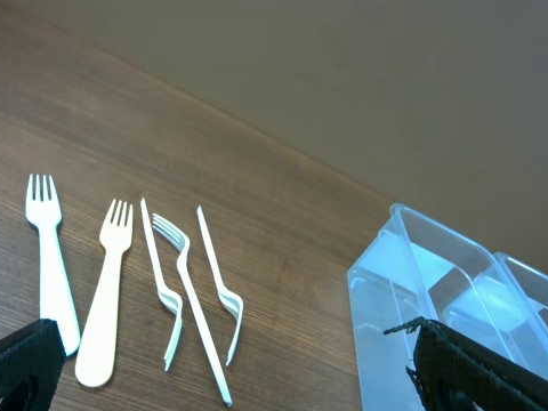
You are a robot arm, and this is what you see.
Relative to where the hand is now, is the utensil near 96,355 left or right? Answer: Easy: left.
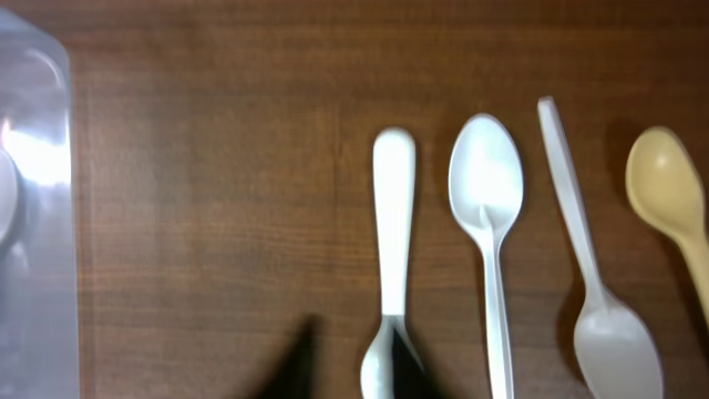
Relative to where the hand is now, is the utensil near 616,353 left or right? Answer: Easy: right.
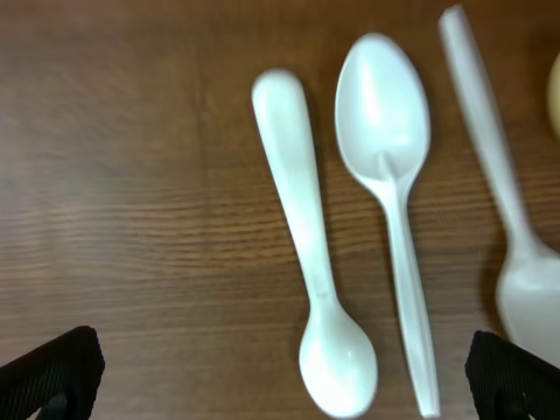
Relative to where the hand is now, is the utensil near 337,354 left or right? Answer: Easy: right.
